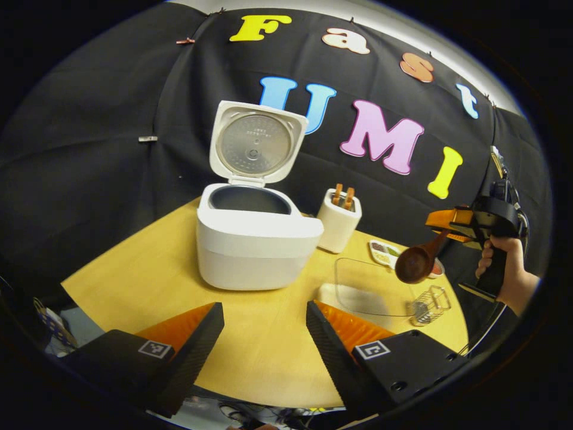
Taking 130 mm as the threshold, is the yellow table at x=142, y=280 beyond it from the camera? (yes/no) yes
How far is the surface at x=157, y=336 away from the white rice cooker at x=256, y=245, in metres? around 0.220 m
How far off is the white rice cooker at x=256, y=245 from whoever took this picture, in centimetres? around 28.7 cm
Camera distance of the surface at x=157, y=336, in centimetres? around 7.1 cm
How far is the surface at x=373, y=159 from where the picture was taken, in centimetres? around 74.5 cm
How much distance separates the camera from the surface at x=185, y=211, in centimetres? around 59.4 cm
